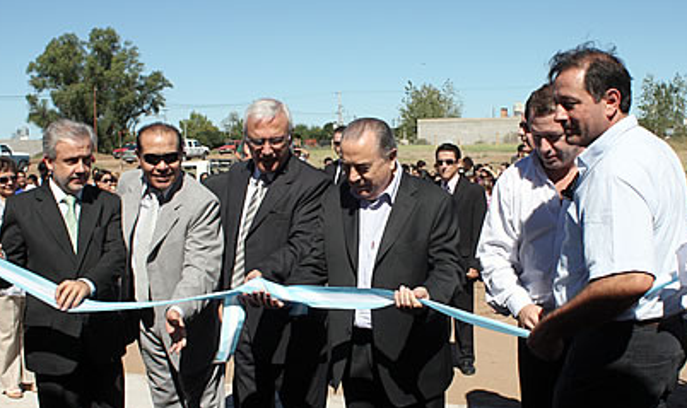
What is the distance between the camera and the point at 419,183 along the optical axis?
12.6 ft

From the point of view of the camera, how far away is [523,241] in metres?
3.85

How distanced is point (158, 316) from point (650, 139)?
9.39 feet

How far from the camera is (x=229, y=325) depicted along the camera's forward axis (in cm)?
377

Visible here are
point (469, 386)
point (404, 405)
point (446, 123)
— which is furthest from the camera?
point (446, 123)

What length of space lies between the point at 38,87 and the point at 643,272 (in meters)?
71.5

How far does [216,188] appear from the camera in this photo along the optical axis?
4601 millimetres

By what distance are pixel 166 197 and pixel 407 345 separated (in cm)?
168

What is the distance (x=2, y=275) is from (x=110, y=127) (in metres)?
67.8

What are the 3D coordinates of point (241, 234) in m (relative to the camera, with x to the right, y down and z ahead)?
(-0.60, 0.18, 4.44)

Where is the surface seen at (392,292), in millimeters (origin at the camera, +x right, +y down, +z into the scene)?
(233, 424, 3520)

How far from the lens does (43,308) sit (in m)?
4.08

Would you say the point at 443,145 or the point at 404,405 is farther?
the point at 443,145

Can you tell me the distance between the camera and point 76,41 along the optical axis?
222 ft

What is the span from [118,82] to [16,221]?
6784 cm

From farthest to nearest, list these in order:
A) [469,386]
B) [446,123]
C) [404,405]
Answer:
1. [446,123]
2. [469,386]
3. [404,405]

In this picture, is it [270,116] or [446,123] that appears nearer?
[270,116]

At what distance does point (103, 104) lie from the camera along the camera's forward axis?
68.2 m

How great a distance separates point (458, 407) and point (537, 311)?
3.17 m

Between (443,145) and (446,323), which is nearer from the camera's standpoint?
(446,323)

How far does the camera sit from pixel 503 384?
692 centimetres

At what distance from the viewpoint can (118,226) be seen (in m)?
4.32

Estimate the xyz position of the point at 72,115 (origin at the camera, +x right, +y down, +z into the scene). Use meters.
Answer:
(-23.35, -7.64, 66.29)
